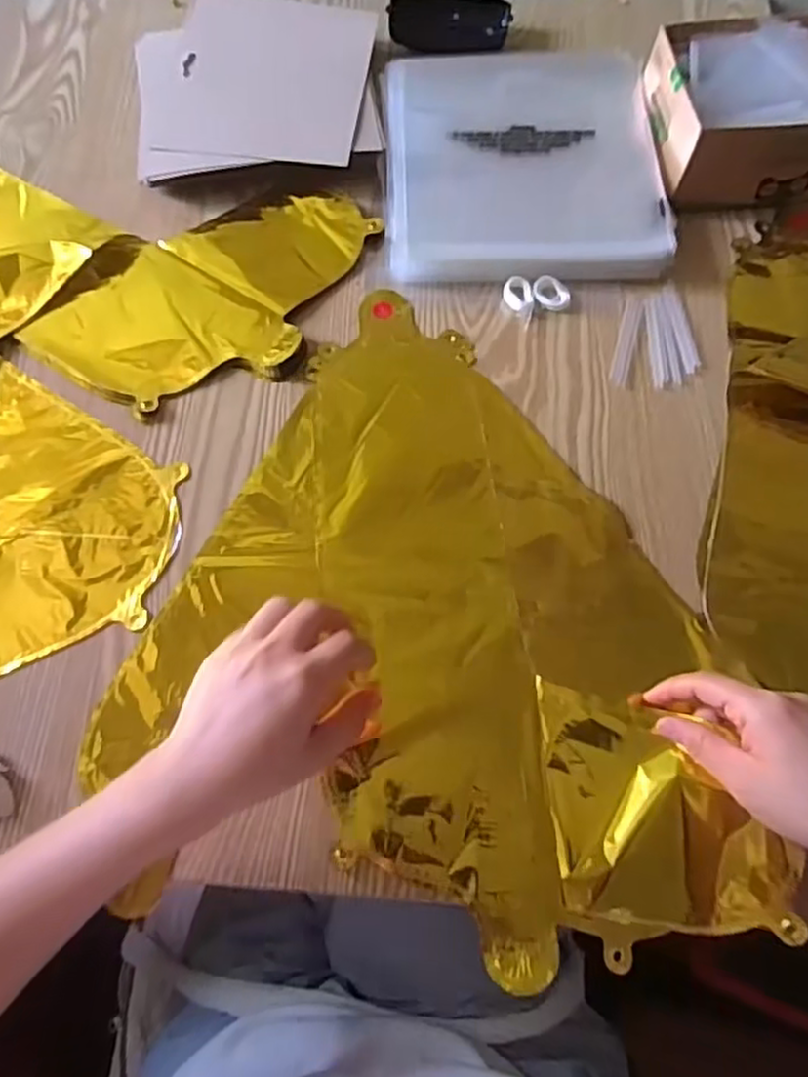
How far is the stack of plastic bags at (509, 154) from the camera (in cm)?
55.7
